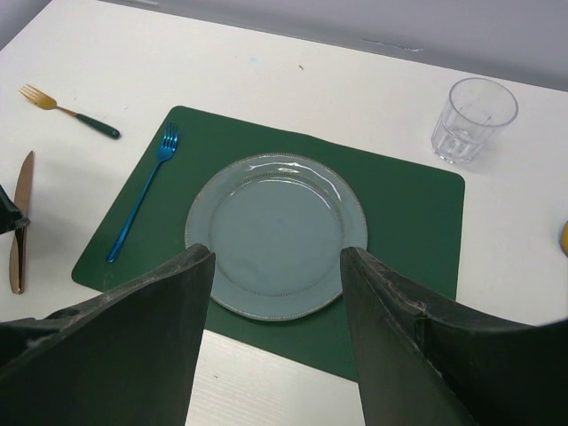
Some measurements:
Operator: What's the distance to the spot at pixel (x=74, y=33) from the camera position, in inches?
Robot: Approximately 25.3 inches.
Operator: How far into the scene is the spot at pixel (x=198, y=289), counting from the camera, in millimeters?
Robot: It's about 127 millimeters away.
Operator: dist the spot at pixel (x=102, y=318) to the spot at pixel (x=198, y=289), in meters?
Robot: It comes to 0.057 meters.
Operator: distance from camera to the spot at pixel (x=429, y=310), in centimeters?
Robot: Somewhere near 7.8 centimeters.
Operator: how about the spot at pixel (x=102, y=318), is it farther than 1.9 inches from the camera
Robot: yes
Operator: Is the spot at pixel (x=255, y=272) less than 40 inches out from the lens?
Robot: yes
